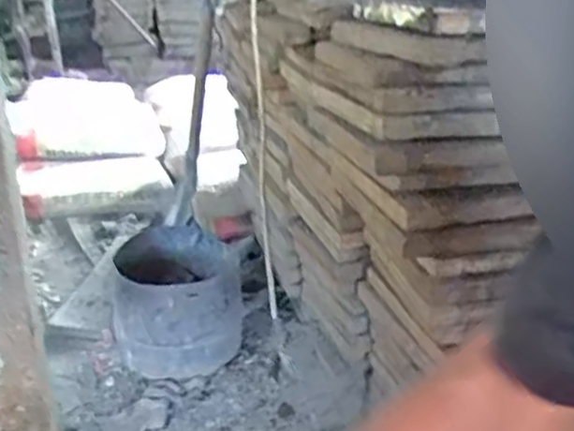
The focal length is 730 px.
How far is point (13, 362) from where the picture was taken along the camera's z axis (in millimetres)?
386

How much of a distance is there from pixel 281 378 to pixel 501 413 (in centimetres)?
120.9

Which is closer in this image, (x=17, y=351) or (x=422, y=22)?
(x=17, y=351)

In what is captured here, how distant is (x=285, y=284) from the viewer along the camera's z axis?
156.6cm

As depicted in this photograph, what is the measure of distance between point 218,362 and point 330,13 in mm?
764

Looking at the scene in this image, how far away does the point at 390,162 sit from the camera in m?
0.870

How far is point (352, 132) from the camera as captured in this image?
93.5cm

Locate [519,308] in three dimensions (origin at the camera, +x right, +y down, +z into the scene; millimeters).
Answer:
(100, 40, 315)

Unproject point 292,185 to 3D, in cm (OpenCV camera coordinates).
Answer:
(1.1, -6.1, 146.0)

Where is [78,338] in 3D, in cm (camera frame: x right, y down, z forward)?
(-49.4, 29.1, 170.8)

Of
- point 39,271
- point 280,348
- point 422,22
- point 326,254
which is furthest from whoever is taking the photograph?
point 39,271

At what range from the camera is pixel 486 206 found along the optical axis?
94.2 cm

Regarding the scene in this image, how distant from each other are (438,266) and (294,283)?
65.6 cm

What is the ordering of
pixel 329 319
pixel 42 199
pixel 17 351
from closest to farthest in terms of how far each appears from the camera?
pixel 17 351, pixel 329 319, pixel 42 199

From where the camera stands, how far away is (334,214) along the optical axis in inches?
47.04

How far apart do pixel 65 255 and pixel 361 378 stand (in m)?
0.990

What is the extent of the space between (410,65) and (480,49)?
83 millimetres

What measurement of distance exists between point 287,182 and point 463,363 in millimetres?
1112

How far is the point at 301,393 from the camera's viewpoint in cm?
147.0

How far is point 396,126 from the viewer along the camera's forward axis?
0.863m

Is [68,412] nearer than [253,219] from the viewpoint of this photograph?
Yes

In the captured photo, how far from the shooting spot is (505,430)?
1.097ft
